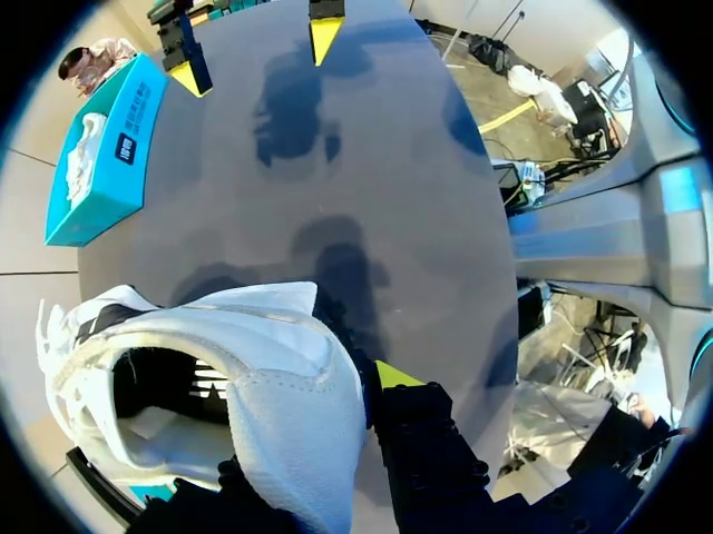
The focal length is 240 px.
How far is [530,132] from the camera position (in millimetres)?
1184

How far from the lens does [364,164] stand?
1.061ft

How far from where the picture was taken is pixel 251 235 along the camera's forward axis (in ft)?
1.03

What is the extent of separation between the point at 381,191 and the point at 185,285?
33.9 cm

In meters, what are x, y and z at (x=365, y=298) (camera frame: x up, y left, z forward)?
(-0.037, -0.016, 0.327)

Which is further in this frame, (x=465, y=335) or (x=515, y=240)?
(x=515, y=240)

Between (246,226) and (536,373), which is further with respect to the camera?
(536,373)

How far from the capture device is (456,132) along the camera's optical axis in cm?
33.3

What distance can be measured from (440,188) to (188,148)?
441mm

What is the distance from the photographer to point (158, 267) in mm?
301

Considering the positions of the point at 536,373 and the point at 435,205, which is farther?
the point at 536,373

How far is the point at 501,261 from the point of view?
1.122ft

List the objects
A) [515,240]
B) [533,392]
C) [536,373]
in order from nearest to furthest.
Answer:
[515,240] → [533,392] → [536,373]

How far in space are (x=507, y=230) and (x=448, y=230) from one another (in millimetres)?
123

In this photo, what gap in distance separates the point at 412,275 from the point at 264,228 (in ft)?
0.73

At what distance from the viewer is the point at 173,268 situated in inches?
11.97

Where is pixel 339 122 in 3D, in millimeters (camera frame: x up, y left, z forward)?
(237, 24, 319)

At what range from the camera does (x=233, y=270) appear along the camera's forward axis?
0.31 meters

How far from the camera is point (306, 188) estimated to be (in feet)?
1.04

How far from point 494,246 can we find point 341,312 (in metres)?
0.27

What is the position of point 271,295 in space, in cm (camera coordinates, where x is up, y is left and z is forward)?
(-1.2, 4.4, 11.9)

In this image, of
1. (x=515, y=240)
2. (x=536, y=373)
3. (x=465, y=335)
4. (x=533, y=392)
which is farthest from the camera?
(x=536, y=373)

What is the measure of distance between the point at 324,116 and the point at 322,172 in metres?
0.11
